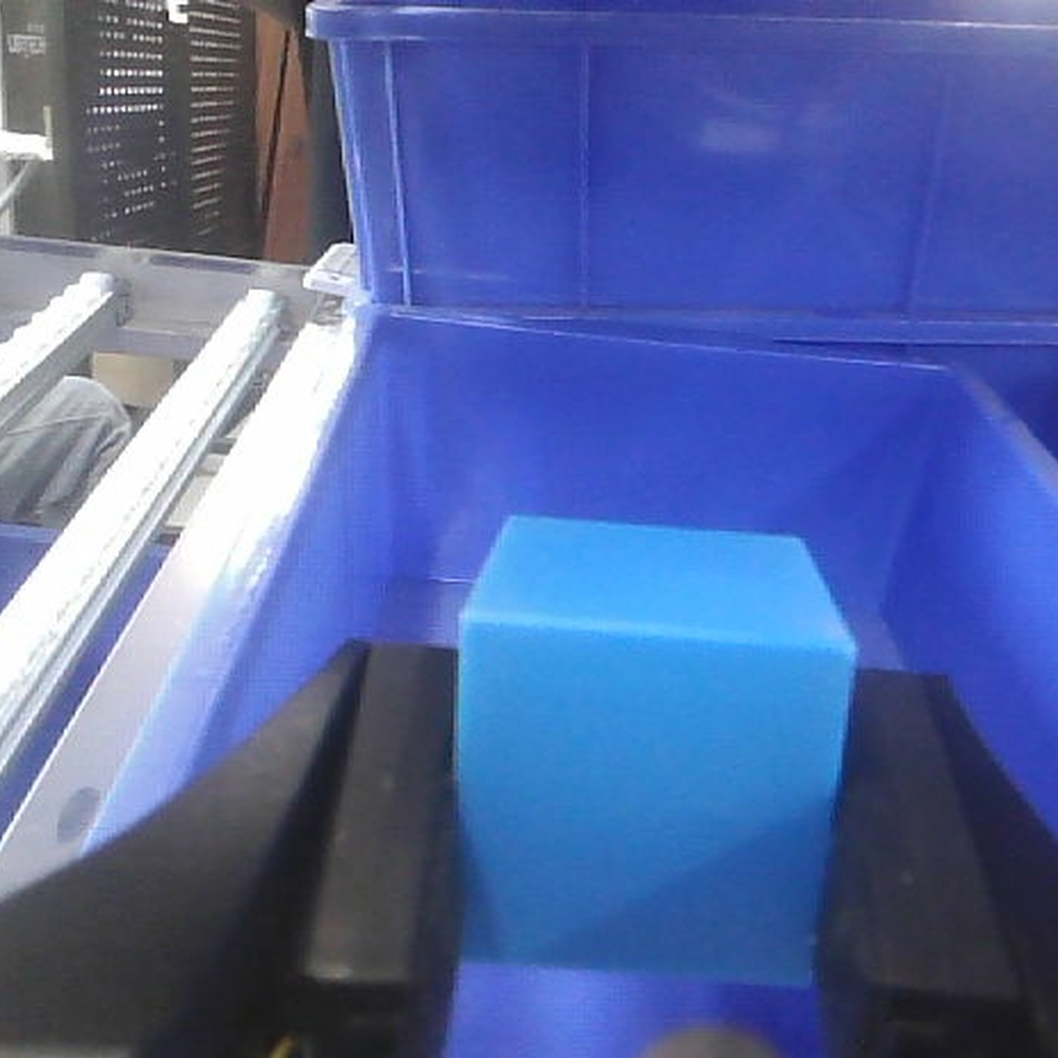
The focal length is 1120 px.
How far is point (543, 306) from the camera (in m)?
0.632
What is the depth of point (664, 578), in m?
0.110
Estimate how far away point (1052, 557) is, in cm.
47.4
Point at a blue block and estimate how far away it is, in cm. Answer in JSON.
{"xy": [657, 673], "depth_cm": 9.8}
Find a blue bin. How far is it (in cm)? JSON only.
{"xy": [778, 158], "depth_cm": 59.0}
